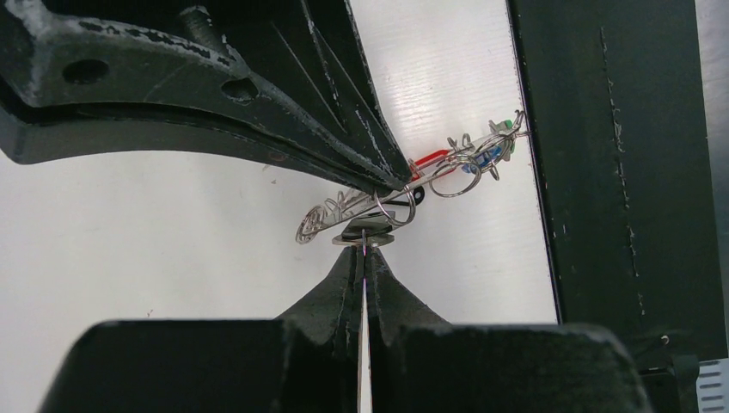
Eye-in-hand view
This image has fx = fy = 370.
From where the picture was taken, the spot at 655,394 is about 332 millimeters away.
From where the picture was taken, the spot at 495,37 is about 306 millimeters away.
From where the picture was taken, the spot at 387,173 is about 144 millimeters away.
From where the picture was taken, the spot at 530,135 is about 315 millimeters away.
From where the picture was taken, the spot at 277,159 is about 128 millimeters away.
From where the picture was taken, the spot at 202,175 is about 366 millimeters away.
